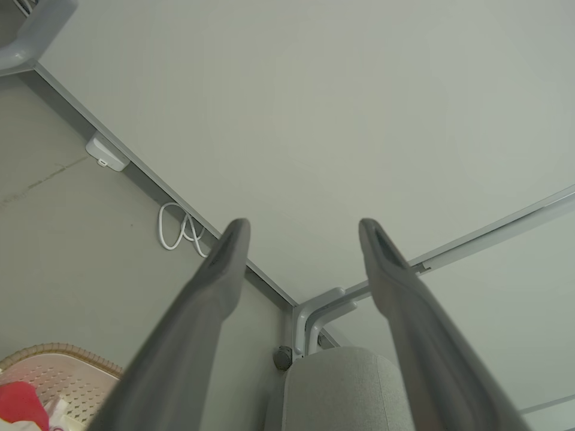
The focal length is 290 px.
- Please tell me the depth of pixel 212,16 as seen from the camera.
(1) 105.4 cm
(2) 54.5 cm
(3) 204.0 cm
- (2)
- the camera and pixel 303,125 less than 50 cm apart?
(1) Yes
(2) No
- (2)
- How far apart are pixel 288,294 and pixel 406,73 in real space, point to point?
(1) 71.8 cm
(2) 45.6 cm
- (1)
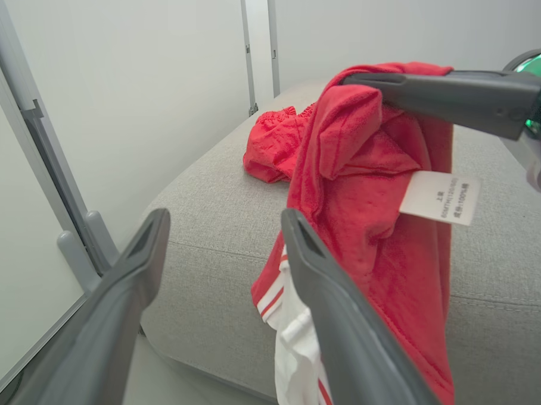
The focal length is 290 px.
- Please tell me the depth of pixel 420,93 as seen from the camera.
(1) 24.5 cm
(2) 14.0 cm
- (2)
- the camera and pixel 201,287 less than 69 cm apart?
(1) Yes
(2) No
- (1)
- How far apart are pixel 509,251 and pixel 420,93 in real space, point to point?
(1) 33.3 cm
(2) 22.9 cm
(3) 48.5 cm
(4) 70.6 cm
- (2)
